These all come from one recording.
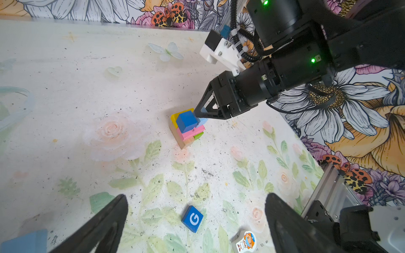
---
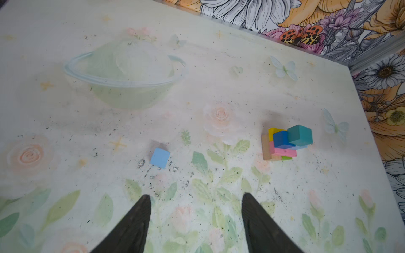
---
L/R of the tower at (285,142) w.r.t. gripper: Right
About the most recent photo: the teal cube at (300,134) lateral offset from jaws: Right 203 millimeters
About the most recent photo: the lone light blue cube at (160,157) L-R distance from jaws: Left 67 millimeters
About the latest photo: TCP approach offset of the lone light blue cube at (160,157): 154 millimeters
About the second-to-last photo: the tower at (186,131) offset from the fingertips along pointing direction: 200 millimeters
